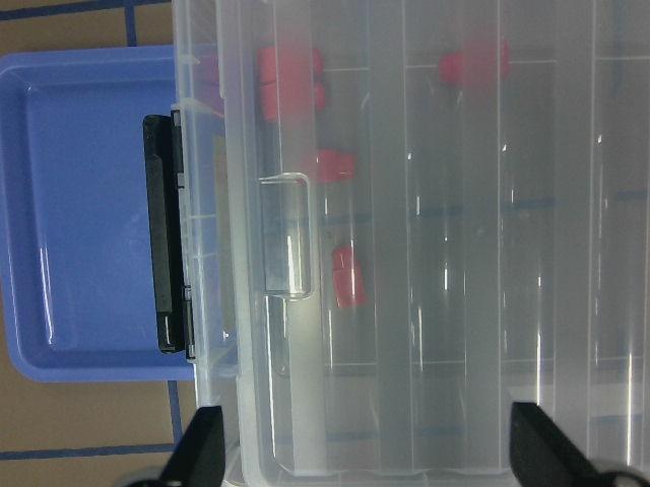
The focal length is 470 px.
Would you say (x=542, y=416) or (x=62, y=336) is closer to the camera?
(x=542, y=416)

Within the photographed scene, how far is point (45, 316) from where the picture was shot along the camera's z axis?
0.50 meters

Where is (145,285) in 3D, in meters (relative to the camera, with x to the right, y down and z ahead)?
(-0.192, 0.042, 0.496)

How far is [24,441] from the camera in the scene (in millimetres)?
522

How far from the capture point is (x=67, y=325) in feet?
1.66

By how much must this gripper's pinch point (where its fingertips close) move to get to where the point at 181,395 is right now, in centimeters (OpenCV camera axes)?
(-17.1, 10.5, 34.8)

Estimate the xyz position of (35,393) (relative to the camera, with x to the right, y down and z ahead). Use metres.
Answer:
(-0.321, 0.162, 0.514)

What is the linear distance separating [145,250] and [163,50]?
20.0 centimetres

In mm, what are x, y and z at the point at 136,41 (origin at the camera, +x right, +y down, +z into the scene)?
(-192, -206, 473)

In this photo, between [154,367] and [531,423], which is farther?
[154,367]

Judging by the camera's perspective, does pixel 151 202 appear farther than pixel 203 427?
Yes

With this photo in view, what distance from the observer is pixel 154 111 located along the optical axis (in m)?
0.48

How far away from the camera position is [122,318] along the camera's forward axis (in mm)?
501

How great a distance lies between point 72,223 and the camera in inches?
19.40

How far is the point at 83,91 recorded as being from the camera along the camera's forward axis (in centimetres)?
47.9

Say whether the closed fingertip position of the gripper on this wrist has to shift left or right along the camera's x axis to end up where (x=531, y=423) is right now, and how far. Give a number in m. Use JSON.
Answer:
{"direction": "right", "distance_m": 0.045}

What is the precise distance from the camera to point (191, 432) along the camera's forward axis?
0.13 m

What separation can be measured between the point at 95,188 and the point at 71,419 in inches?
10.08

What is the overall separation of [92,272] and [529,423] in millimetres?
476

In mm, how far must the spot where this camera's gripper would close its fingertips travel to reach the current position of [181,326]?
218

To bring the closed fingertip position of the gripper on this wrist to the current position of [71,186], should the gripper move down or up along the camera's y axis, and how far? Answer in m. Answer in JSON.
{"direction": "up", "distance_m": 0.119}

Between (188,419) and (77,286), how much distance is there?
18.5cm

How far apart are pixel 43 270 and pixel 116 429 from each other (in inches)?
7.48

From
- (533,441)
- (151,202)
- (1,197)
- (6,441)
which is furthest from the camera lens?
(6,441)

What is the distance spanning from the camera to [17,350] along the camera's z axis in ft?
1.58

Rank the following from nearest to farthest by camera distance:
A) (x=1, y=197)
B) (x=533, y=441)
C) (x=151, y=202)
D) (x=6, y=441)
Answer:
(x=533, y=441) < (x=151, y=202) < (x=1, y=197) < (x=6, y=441)

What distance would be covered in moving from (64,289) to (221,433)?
433 mm
